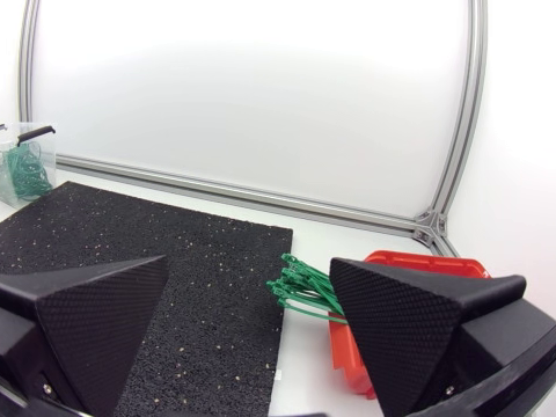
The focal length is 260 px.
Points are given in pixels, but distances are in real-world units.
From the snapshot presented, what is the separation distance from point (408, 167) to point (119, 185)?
73.3 centimetres

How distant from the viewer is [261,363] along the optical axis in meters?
0.263

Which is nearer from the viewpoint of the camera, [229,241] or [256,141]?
[229,241]

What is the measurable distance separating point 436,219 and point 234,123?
0.544m

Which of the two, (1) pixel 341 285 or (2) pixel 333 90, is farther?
(2) pixel 333 90

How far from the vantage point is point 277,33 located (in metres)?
0.476

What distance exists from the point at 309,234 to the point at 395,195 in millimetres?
249

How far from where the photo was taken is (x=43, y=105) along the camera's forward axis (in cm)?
57.6

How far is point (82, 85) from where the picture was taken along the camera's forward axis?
54.6 centimetres

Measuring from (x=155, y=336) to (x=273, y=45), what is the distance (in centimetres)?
57.0

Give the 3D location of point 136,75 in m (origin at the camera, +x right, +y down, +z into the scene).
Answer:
(-0.353, -0.335, 0.534)

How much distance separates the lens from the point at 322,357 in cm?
29.1

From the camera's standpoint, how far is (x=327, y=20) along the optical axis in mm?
453

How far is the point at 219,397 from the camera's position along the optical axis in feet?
0.700

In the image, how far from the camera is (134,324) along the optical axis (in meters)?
0.078

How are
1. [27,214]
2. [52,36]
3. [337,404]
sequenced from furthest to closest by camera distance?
[52,36]
[27,214]
[337,404]

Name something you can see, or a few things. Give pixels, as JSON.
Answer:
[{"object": "ties", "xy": [300, 291]}, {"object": "box", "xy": [402, 261]}]

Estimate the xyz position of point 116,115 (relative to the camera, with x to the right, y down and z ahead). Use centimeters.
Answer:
(-43.4, -25.2, 58.4)
